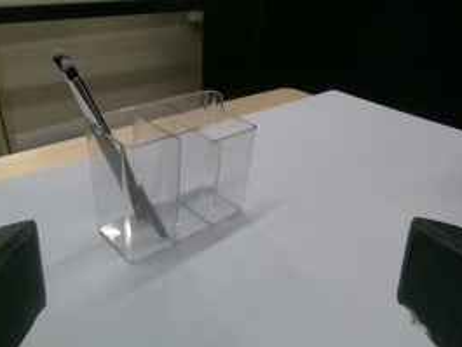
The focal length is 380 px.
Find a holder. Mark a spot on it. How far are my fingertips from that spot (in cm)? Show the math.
Where the fingertips would meet: pixel (215, 234), depth ≈ 11.4 cm
Holder: pixel (171, 159), depth ≈ 26.4 cm
Forward = object depth - fingertip depth = 26.4 - 11.4 = 15.0 cm
Right of the fingertips ≈ -1.8 cm
Down from the fingertips ≈ -4.2 cm
Distance = √(forward² + right² + down²) = √(15.0² + (-1.8)² + (-4.2)²) = 15.7 cm
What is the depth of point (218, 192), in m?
0.319
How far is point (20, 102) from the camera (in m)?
1.423
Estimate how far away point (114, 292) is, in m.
0.271
